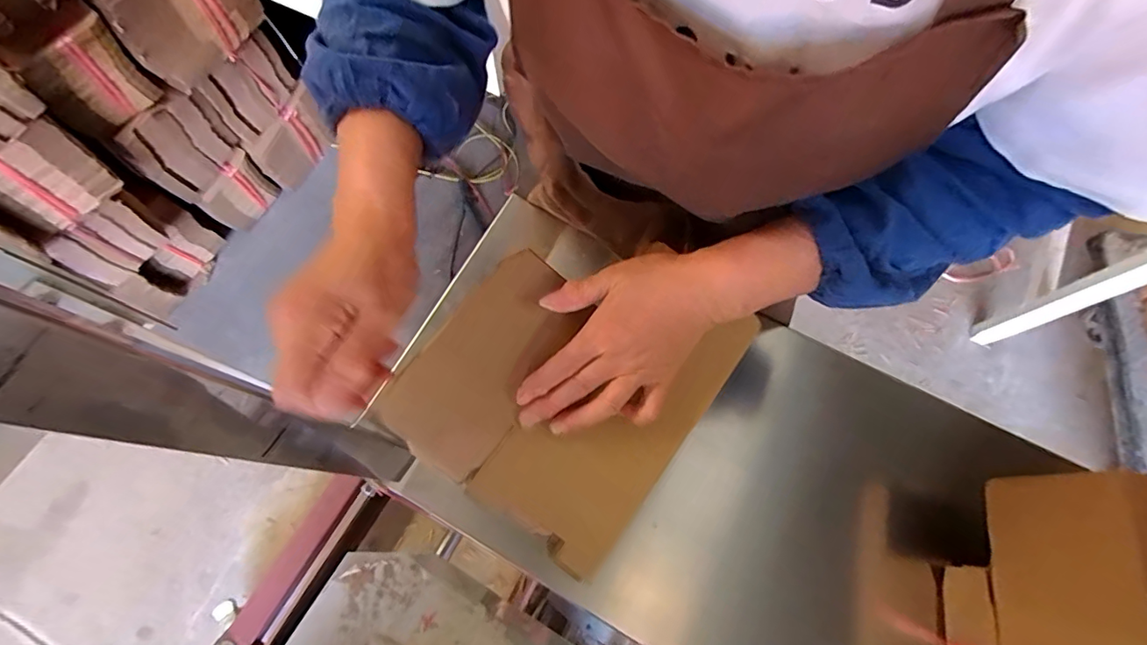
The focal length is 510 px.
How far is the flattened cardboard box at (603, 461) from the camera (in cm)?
38.7
